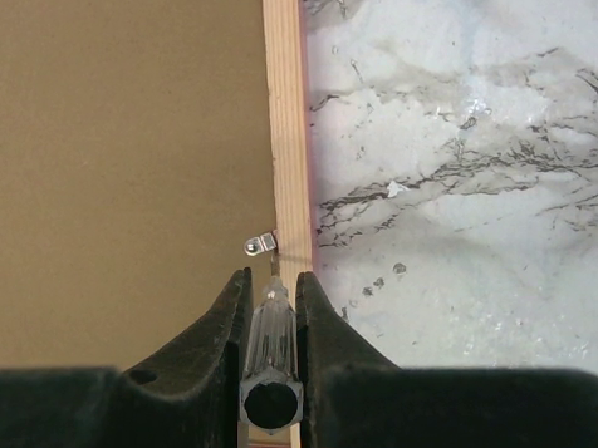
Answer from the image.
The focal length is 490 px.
<question>Give a pixel on the small metal clip, and its distance along the optical axis in centimeters. Answer 'skip' if you can't see it.</question>
<answer>[260, 244], 22.6 centimeters</answer>
